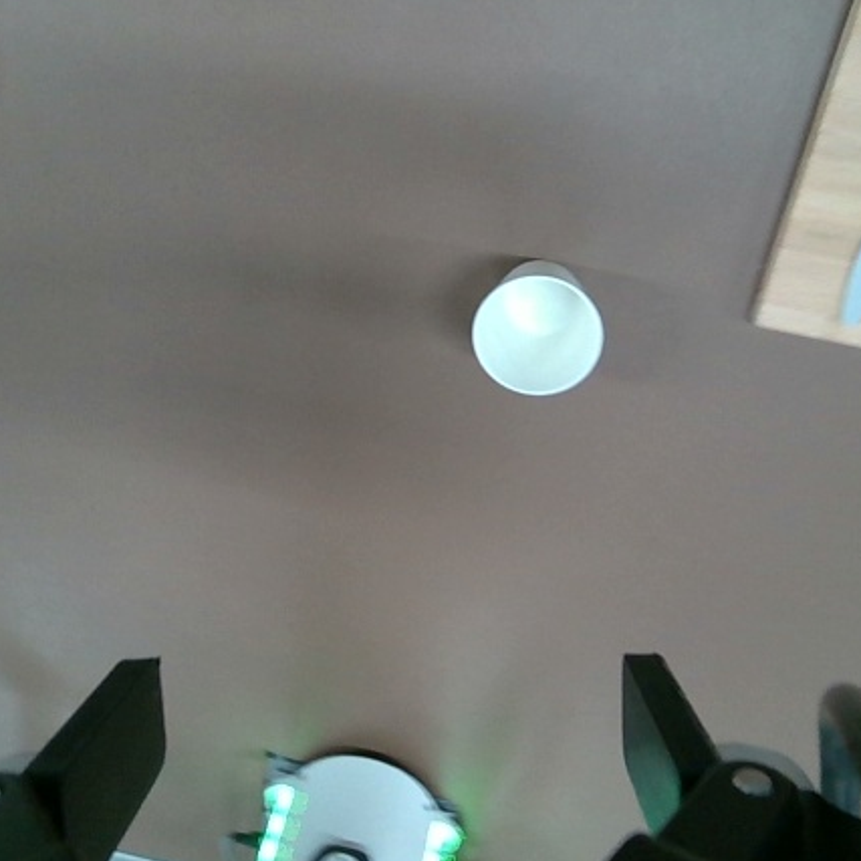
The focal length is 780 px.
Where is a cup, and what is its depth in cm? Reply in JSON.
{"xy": [535, 329], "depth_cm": 49.3}
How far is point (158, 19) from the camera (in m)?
0.510
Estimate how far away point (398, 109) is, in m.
0.510
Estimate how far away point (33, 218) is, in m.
0.577
